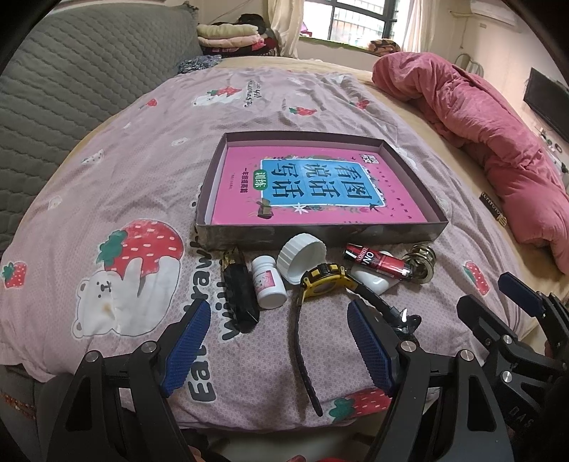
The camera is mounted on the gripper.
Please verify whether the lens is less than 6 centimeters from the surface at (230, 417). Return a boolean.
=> False
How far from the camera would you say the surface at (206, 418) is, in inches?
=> About 5.6 inches
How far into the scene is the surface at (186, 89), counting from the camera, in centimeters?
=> About 57.1 centimeters
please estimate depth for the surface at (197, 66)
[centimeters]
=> About 92.7 centimeters
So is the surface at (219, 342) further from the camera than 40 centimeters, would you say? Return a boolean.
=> False
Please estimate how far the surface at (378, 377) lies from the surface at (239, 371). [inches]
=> About 5.1 inches
